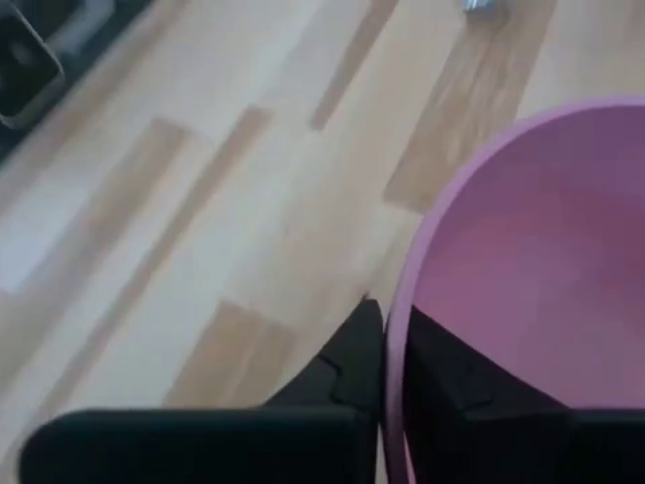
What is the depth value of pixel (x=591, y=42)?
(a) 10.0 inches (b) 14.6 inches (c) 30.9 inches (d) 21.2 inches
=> a
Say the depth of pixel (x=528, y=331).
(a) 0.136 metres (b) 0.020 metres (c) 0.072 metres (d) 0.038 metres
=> a
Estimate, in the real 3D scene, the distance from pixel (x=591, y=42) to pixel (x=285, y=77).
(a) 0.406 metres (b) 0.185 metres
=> b
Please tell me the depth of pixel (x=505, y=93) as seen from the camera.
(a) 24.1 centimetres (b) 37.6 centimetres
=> a
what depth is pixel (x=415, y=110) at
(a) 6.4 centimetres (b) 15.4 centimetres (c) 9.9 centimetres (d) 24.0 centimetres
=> d
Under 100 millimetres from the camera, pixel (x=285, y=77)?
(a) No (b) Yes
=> a
